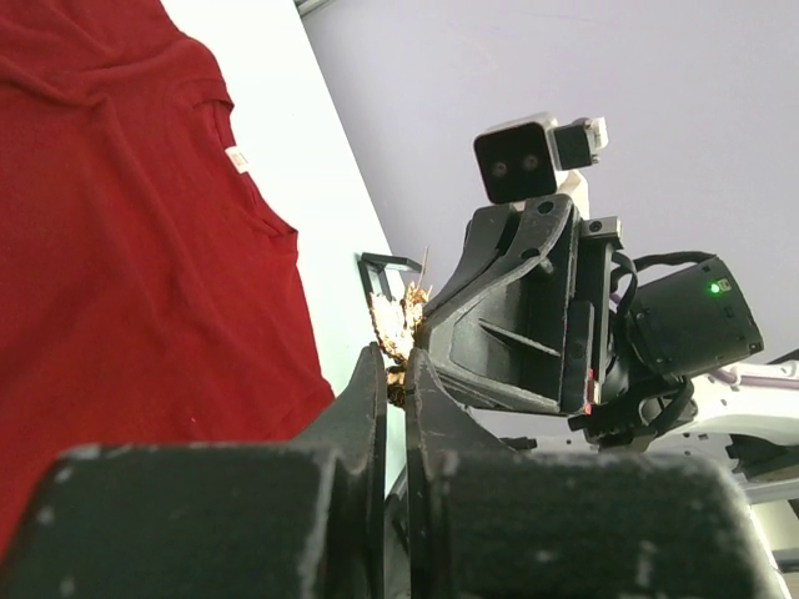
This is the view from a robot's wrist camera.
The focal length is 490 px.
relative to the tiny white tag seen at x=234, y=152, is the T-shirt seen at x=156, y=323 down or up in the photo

Down

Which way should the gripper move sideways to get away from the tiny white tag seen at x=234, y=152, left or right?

Right

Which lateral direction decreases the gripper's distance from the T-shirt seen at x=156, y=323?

Left

